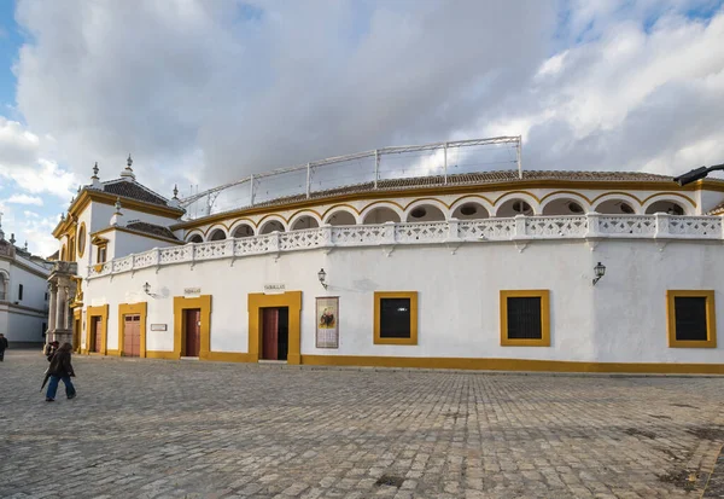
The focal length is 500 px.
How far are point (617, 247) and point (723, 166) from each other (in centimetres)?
1081

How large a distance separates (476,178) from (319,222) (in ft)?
26.7

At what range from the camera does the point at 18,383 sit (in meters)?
13.1

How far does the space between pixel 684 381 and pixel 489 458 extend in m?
11.8

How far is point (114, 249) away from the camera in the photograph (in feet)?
89.3

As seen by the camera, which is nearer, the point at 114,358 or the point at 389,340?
the point at 389,340

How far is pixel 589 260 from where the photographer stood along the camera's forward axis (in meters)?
16.6

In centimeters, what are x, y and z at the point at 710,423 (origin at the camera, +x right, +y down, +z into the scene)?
(523, 261, 755)

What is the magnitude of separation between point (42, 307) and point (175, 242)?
2864cm

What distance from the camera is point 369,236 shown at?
18.5 m

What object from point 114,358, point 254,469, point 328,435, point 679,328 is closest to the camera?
point 254,469

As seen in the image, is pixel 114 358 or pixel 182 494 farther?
pixel 114 358

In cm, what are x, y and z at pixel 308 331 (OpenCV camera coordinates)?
(-202, 309, 1892)

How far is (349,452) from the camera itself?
5711 mm

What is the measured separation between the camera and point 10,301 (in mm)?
42969

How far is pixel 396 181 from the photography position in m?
26.9

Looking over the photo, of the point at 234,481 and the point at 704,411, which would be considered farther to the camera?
the point at 704,411

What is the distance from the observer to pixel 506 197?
74.0ft

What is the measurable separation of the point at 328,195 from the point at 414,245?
30.1 feet

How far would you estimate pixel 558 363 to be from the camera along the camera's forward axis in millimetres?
16422

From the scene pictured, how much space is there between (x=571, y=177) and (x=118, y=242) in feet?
77.2

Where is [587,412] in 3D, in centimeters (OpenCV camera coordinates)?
(378, 273, 844)

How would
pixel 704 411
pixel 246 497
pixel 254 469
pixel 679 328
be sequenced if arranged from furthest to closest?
pixel 679 328 → pixel 704 411 → pixel 254 469 → pixel 246 497
